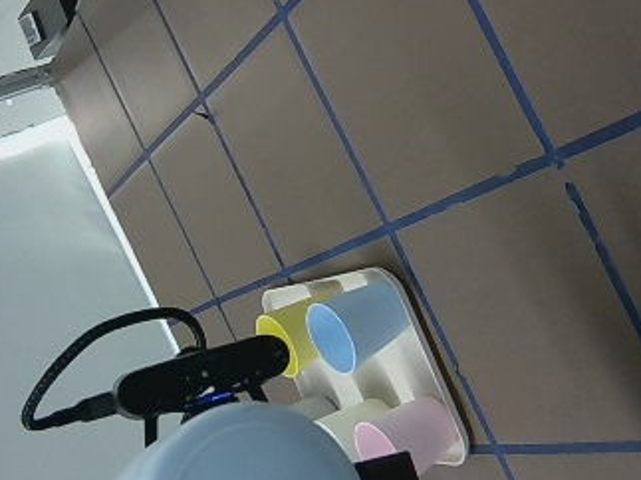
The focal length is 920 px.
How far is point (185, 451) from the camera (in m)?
0.29
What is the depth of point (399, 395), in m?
1.01
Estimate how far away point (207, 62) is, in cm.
109.3
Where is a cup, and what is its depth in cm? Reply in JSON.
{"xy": [419, 427], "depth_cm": 91.5}
